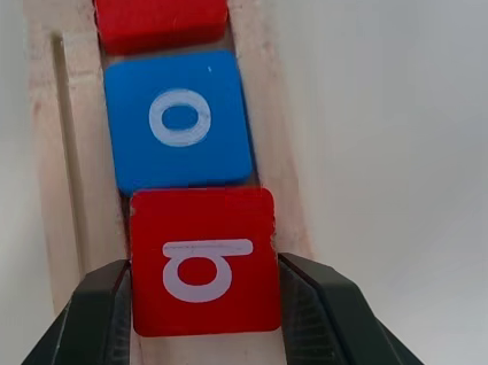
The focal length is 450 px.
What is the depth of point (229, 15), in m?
0.116
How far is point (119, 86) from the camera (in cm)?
11.1
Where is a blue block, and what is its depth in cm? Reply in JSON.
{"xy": [173, 107], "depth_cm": 10.9}
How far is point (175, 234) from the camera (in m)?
0.096
